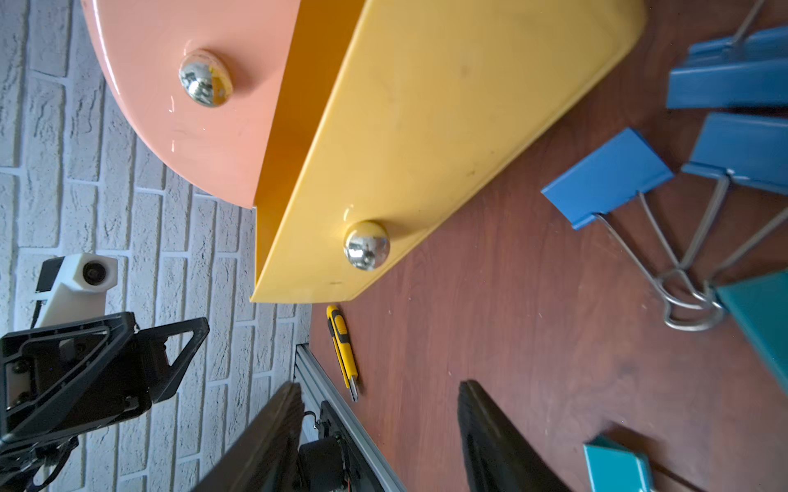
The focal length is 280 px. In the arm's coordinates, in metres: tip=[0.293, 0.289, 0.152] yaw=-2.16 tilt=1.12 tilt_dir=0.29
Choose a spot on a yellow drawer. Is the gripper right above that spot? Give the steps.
Yellow drawer: at (422, 89)
Where the gripper would land: (582, 351)
Error right in the picture ~ 0.035 m (as if seen from straight overhead; perspective puts the point's pixel left of the landing spot)
Error up in the picture ~ 0.084 m
Picture right, in the arm's axes = (cos(yaw), sin(yaw)) = (cos(-2.16), sin(-2.16)) = (-0.556, -0.831)
Picture up, in the arm's axes = (-sin(yaw), cos(yaw)) = (0.831, -0.556)
Move = error right * picture right + error up * picture up = 0.035 * (-0.556, -0.831) + 0.084 * (0.831, -0.556) = (0.050, -0.076) m
Target = tip + move = (0.293, 0.289) + (0.050, -0.076) = (0.343, 0.213) m
Distance to move = sqrt(0.050**2 + (-0.076)**2) = 0.091 m
Lined up (within 0.02 m)? 0.091 >= 0.02, so no
